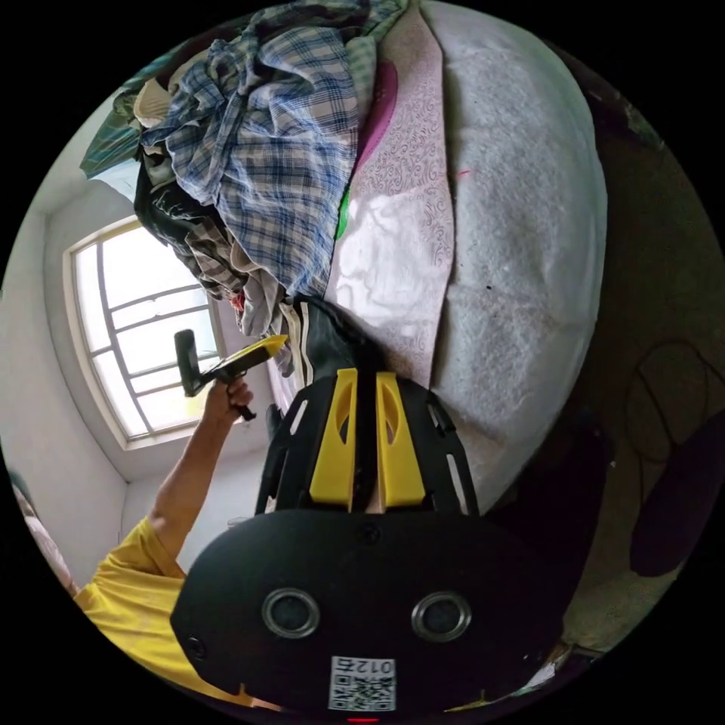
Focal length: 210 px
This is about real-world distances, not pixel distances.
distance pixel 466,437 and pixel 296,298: Roughly 10.1 inches
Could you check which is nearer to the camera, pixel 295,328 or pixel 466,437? Pixel 466,437
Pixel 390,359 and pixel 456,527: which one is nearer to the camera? Pixel 456,527
